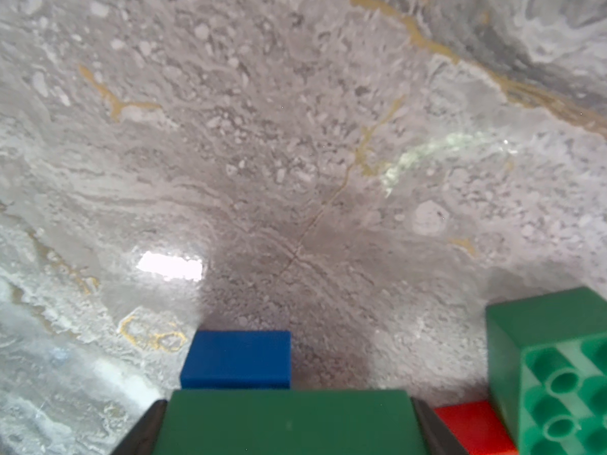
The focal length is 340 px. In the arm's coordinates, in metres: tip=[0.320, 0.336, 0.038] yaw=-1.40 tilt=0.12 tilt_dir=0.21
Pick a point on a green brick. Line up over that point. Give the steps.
Green brick: pixel (288, 449)
Spot straight below the gripper: (287, 421)
Offset right in the picture ~ 0.001 m
Offset up in the picture ~ 0.009 m (measured in the arm's xy plane; from this camera angle, the point appears below the landing spot)
Picture right, in the arm's axes = (cos(yaw), sin(yaw)) = (cos(-1.40), sin(-1.40)) = (0.170, -0.985)
Picture up, in the arm's axes = (-sin(yaw), cos(yaw)) = (0.985, 0.170)
Move = offset right * picture right + offset up * picture up = 0.001 * (0.170, -0.985) + 0.009 * (0.985, 0.170) = (0.009, 0.001) m
Goal = tip + move = (0.320, 0.336) + (0.009, 0.001) = (0.329, 0.337) m
Length of the move = sqrt(0.009**2 + 0.001**2) = 0.009 m
Lined up before the move (within 0.02 m)? 0.009 < 0.02, so yes
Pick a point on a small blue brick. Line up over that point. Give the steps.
Small blue brick: pixel (235, 360)
Spot straight below the gripper: (287, 421)
Offset right in the picture ~ -0.016 m
Offset up in the picture ~ 0.010 m
Picture right, in the arm's axes = (cos(yaw), sin(yaw)) = (cos(-1.40), sin(-1.40)) = (0.170, -0.985)
Picture up, in the arm's axes = (-sin(yaw), cos(yaw)) = (0.985, 0.170)
Move = offset right * picture right + offset up * picture up = -0.016 * (0.170, -0.985) + 0.010 * (0.985, 0.170) = (0.007, 0.017) m
Goal = tip + move = (0.320, 0.336) + (0.007, 0.017) = (0.327, 0.353) m
Length of the move = sqrt(0.007**2 + 0.017**2) = 0.018 m
Lined up before the move (within 0.02 m)? 0.018 < 0.02, so yes
